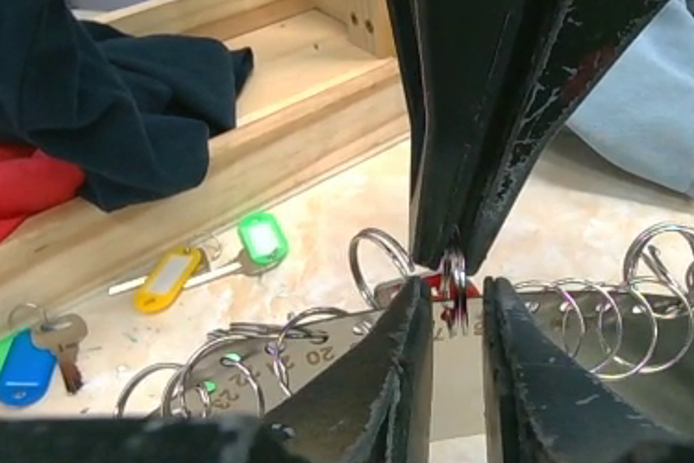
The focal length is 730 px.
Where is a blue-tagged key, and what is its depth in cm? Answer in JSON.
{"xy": [26, 373], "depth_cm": 33.6}
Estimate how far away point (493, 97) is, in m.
0.12
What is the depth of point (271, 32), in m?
0.62
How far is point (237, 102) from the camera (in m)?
0.53
